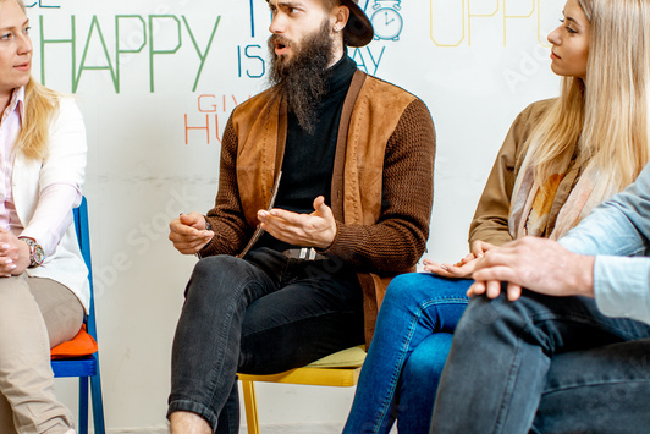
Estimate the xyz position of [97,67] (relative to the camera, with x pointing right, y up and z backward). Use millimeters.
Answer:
(-746, 489, -3062)

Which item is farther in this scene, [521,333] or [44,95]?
[44,95]

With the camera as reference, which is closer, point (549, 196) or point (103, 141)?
point (549, 196)

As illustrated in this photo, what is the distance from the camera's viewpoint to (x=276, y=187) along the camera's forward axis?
8.52ft

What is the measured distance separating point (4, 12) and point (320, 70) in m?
0.87

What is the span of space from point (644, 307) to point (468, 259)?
53cm

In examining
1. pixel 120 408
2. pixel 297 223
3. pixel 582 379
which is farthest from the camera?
pixel 120 408

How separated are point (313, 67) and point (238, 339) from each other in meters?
0.88

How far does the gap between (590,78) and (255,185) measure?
3.00ft

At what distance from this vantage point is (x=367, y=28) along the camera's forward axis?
9.01 feet

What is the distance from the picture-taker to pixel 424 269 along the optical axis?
2.02 m

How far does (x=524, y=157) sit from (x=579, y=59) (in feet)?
0.92

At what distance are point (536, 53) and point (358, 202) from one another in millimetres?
1179

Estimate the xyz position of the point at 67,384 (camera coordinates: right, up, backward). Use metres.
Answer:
(-0.87, -0.56, -3.11)

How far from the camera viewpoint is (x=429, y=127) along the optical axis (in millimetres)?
2591

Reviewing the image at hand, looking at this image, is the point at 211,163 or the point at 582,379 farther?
the point at 211,163

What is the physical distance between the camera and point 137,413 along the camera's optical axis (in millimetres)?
3184

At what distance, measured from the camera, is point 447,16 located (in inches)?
129

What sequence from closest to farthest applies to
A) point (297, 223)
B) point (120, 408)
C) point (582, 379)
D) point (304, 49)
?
point (582, 379), point (297, 223), point (304, 49), point (120, 408)

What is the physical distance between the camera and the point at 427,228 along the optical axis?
8.20 feet

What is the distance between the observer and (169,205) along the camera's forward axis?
3155 mm

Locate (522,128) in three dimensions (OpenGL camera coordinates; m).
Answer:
(0.52, 0.23, -2.57)

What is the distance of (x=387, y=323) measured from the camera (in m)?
1.92
